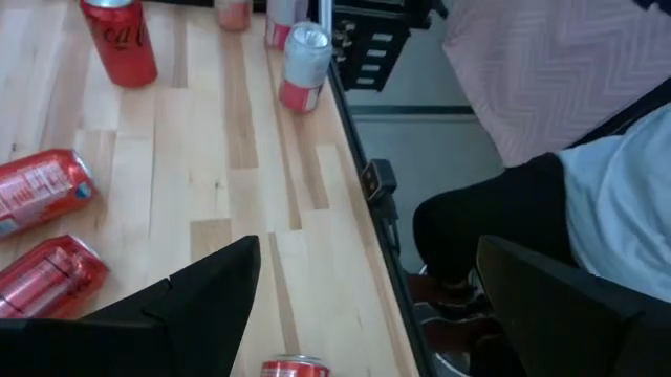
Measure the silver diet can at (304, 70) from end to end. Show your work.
True size: about 12.6 cm
Edges: (298, 111), (313, 23)
Size in the image = sqrt((313 - 298)^2 + (111 - 23)^2) = 89 px
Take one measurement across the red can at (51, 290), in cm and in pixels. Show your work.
True size: about 6.2 cm
Edges: (24, 255), (70, 313)
Size in the image = sqrt((70 - 24)^2 + (313 - 255)^2) = 74 px
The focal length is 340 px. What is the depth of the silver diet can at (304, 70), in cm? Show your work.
Depth = focal length * true size / size in the image = 340 * 12.6 / 89 = 48.1 cm
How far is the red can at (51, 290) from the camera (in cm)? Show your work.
Depth = focal length * true size / size in the image = 340 * 6.2 / 74 = 28.5 cm
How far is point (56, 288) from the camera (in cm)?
28.0
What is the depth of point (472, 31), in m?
2.297
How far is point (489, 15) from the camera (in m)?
2.163
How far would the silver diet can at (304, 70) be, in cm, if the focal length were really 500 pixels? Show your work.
Depth = focal length * true size / size in the image = 500 * 12.6 / 89 = 70.8 cm
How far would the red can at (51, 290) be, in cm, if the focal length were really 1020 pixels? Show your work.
Depth = focal length * true size / size in the image = 1020 * 6.2 / 74 = 85.5 cm
